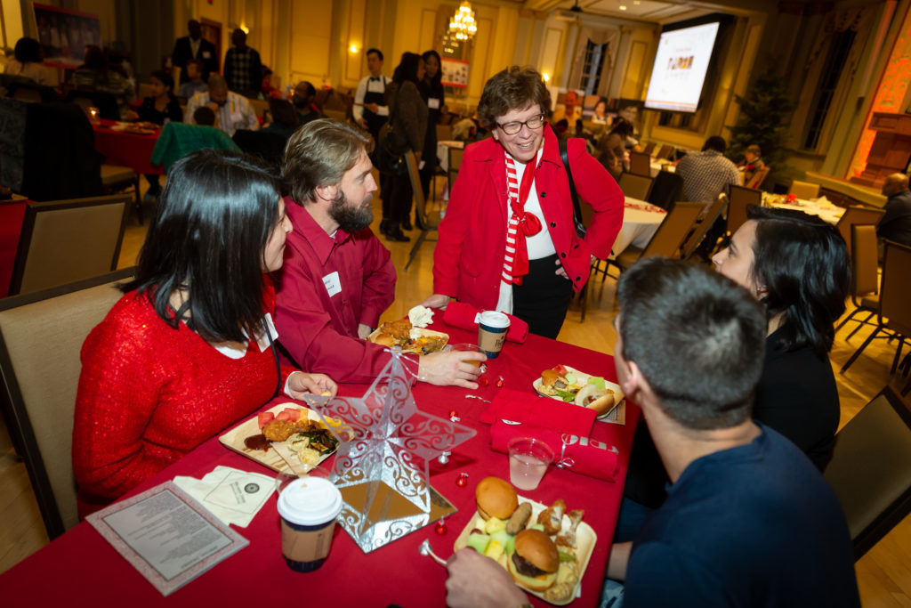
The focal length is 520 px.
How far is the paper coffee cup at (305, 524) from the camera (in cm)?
84.3
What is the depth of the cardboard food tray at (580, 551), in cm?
101.2
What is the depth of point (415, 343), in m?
1.816
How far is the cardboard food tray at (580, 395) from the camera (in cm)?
155.7
